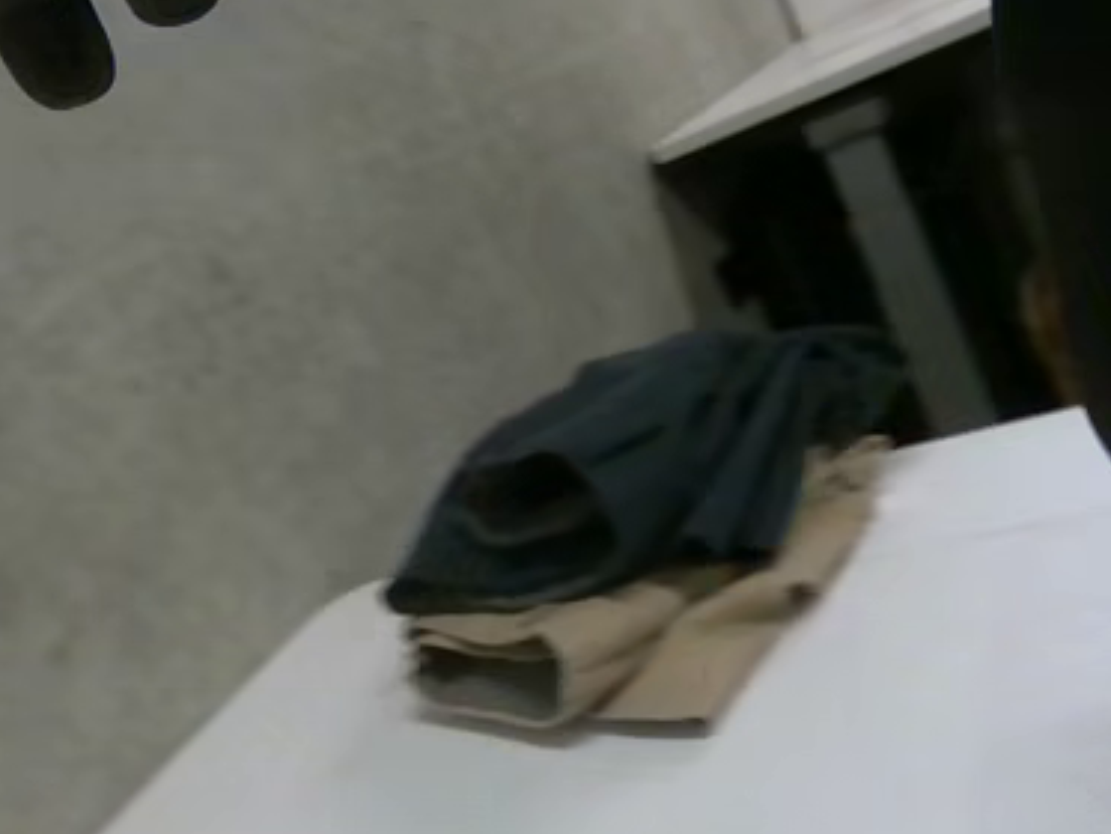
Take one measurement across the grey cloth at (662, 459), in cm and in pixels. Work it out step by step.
Real size ≈ 25.6 cm
Edges: (434, 506), (880, 415)
Size in pixels = √((880 - 434)² + (506 - 415)²) = 455 px
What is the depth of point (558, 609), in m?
0.57
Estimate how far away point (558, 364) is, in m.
1.36
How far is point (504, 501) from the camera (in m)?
0.64
